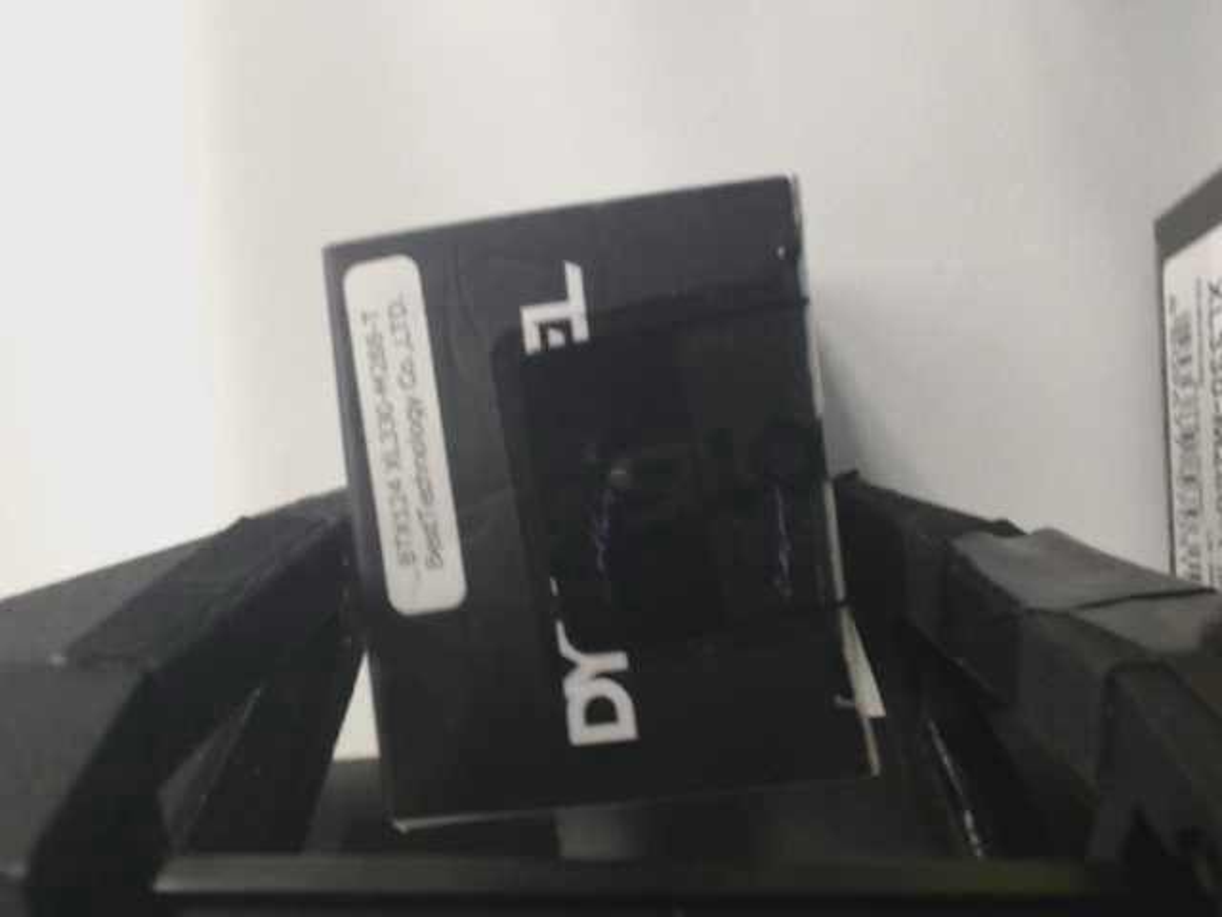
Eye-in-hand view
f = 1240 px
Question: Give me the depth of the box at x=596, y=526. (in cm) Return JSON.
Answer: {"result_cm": 13}

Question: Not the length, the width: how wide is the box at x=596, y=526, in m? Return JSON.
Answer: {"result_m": 0.05}

